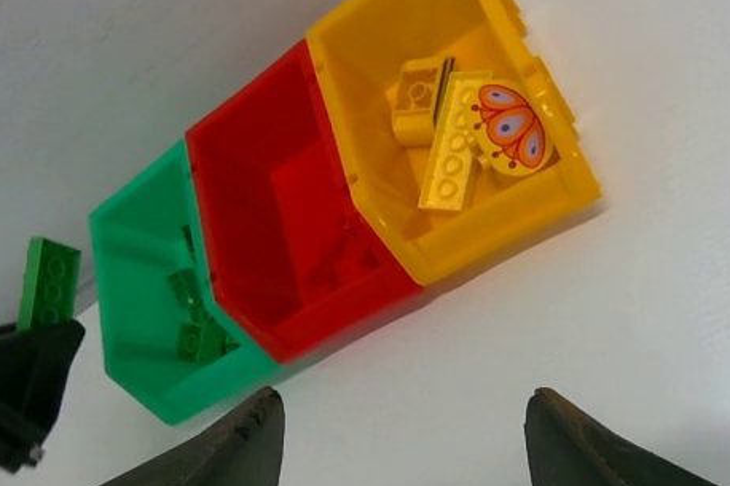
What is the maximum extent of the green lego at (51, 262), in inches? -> 2.0 in
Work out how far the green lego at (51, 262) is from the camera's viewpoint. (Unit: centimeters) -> 36.7 cm
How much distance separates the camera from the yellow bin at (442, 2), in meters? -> 0.406 m
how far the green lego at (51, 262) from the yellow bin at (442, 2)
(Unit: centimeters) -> 29.2 cm
